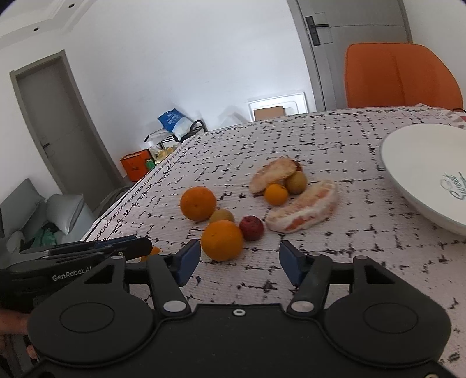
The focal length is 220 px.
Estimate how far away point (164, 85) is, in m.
1.789
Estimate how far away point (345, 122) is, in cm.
35.5
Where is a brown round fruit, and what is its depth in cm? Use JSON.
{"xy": [296, 183], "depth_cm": 23.3}
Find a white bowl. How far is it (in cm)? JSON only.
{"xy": [423, 158], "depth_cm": 19.7}
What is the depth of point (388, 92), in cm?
52.5
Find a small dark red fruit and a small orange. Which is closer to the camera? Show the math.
Small dark red fruit: at (251, 226), depth ≈ 20.2 cm
Small orange: at (198, 202), depth ≈ 24.4 cm
Compare the depths: 20.2 < 24.4
Answer: small dark red fruit
